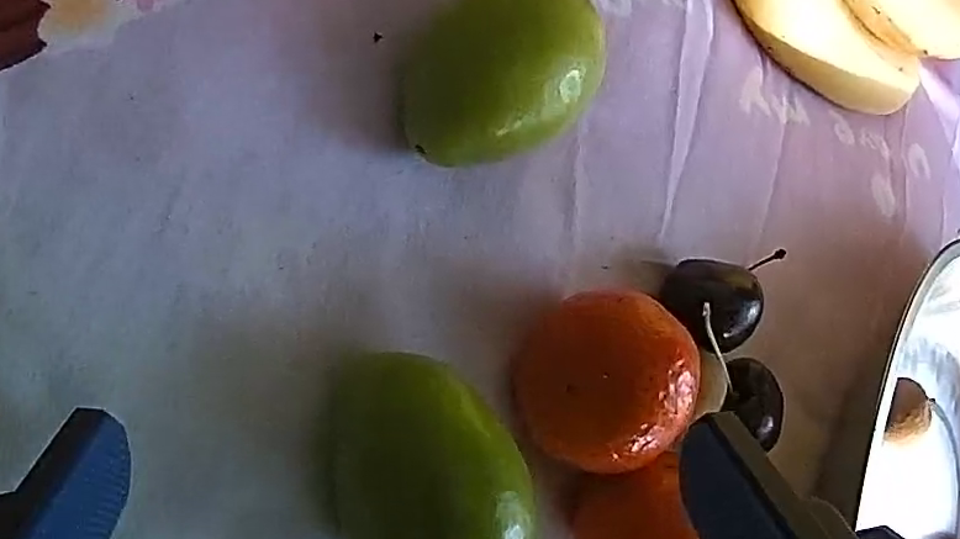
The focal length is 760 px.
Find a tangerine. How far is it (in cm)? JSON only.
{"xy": [604, 376], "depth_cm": 14.7}
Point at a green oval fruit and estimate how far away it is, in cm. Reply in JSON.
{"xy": [508, 64], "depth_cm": 15.1}
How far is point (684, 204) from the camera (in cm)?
20.3
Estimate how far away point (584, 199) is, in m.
0.186
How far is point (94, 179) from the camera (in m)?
0.134
